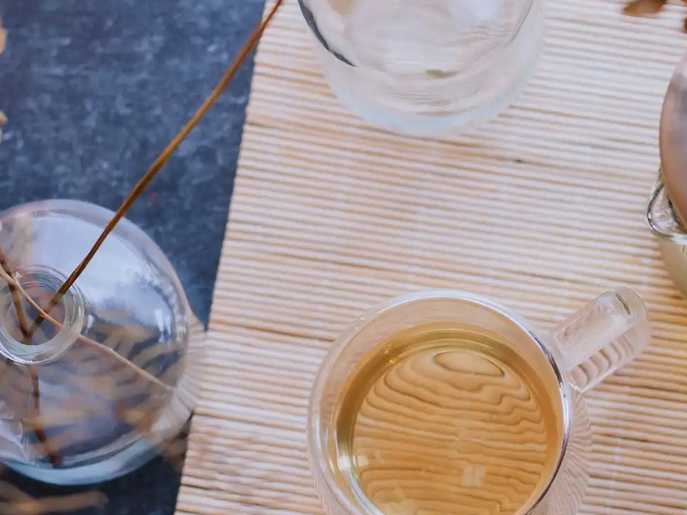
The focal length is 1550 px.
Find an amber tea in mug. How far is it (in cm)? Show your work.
Pixel: (447, 432)
Edge pixels: (335, 423), (559, 437)
Apparent size = sqrt((559 - 335)^2 + (437 - 423)^2) = 224 px
Physical size ≈ 8.7 cm
Distance = focal length * physical size / apparent size = 1550 * 8.7 / 224 = 60.2 cm
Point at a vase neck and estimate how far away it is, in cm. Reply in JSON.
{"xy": [46, 331], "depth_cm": 56.3}
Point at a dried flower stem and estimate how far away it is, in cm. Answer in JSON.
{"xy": [163, 156], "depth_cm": 50.1}
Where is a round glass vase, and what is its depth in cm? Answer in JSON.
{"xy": [67, 356], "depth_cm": 56.6}
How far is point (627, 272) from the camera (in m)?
0.640
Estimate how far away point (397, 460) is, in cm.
60.3
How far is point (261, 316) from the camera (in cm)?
64.0
